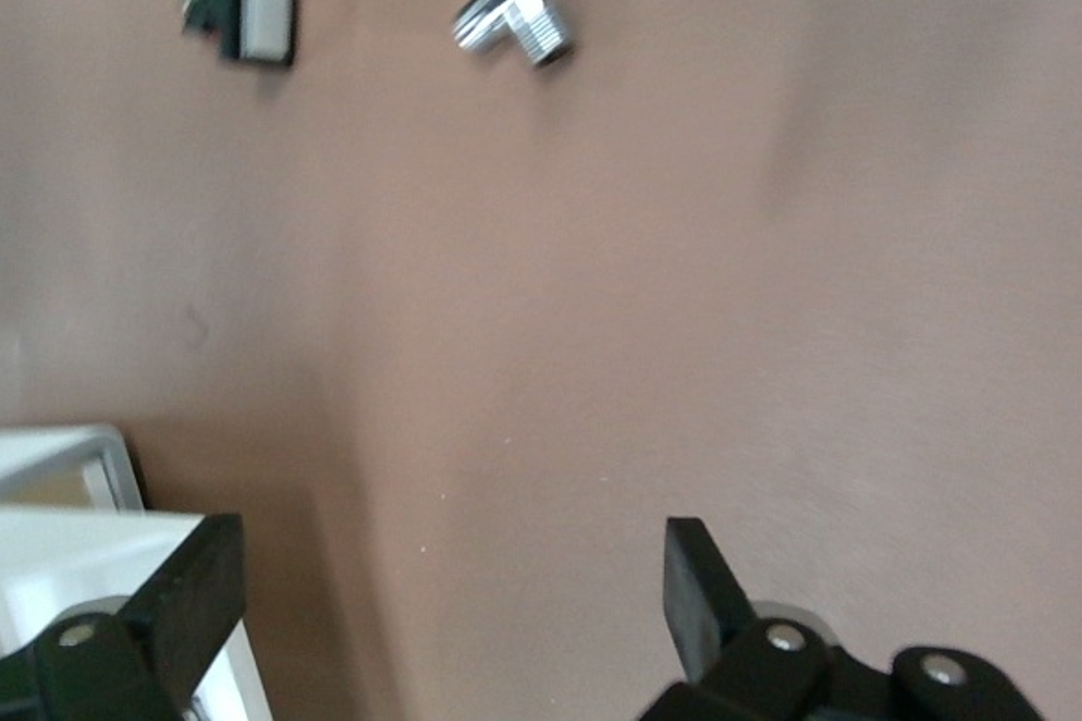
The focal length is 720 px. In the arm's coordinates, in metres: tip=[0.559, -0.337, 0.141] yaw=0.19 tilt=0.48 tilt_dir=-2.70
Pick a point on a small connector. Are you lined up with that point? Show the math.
Small connector: pixel (245, 4)
Where the gripper would land: (634, 371)
Offset right in the image ≈ -0.173 m
Offset up in the image ≈ 0.156 m
Image right, in the arm's axes = (cos(yaw), sin(yaw)) = (cos(0.19), sin(0.19)) = (0.982, 0.189)
Image up, in the arm's axes = (-sin(yaw), cos(yaw)) = (-0.189, 0.982)
Move = offset right × image right + offset up × image up = -0.173 × (0.982, 0.189) + 0.156 × (-0.189, 0.982) = (-0.199, 0.120) m
New position = tip + move = (0.559, -0.337) + (-0.199, 0.120) = (0.360, -0.217) m
Length of the move = √((-0.199)² + 0.120²) = 0.232 m
Lined up (within 0.02 m)? 0.232 ≥ 0.02, so no
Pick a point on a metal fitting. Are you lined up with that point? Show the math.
Metal fitting: pixel (512, 4)
Where the gripper would land: (634, 371)
Offset right in the image ≈ -0.045 m
Offset up in the image ≈ 0.144 m
Image right, in the arm's axes = (cos(yaw), sin(yaw)) = (cos(0.19), sin(0.19)) = (0.982, 0.189)
Image up, in the arm's axes = (-sin(yaw), cos(yaw)) = (-0.189, 0.982)
Move = offset right × image right + offset up × image up = -0.045 × (0.982, 0.189) + 0.144 × (-0.189, 0.982) = (-0.071, 0.133) m
New position = tip + move = (0.559, -0.337) + (-0.071, 0.133) = (0.488, -0.204) m
Length of the move = √((-0.071)² + 0.133²) = 0.151 m
Lined up (within 0.02 m)? 0.151 ≥ 0.02, so no
